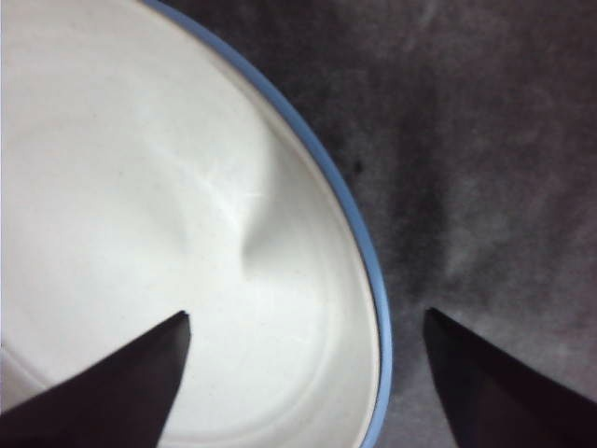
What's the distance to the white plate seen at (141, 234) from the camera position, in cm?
15.6 cm
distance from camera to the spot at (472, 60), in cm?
10.9 cm
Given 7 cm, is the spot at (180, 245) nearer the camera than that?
No
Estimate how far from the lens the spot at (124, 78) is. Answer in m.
0.129 m
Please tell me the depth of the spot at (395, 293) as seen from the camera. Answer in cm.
13.9 cm
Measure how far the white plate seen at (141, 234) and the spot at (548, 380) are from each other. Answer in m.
0.134 m
